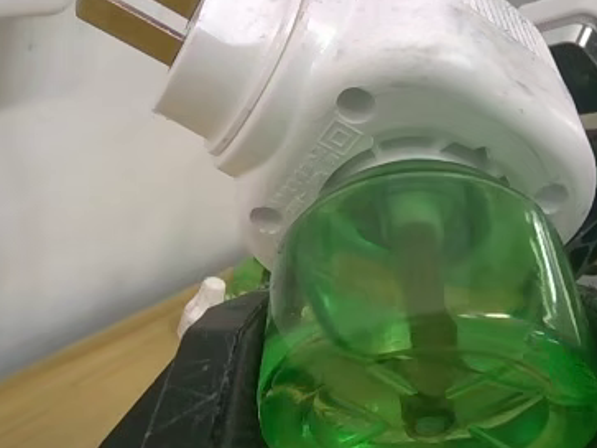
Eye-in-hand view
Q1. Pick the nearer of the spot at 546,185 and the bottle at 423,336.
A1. The bottle at 423,336.

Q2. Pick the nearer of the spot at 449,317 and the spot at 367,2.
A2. The spot at 449,317.

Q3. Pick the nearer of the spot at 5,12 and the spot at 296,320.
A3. The spot at 296,320.

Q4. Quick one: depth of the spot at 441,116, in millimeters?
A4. 90mm.

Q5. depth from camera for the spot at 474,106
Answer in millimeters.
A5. 89mm.

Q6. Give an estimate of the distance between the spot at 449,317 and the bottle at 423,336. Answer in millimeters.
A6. 4mm.

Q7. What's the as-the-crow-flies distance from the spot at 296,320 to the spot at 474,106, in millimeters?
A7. 38mm.

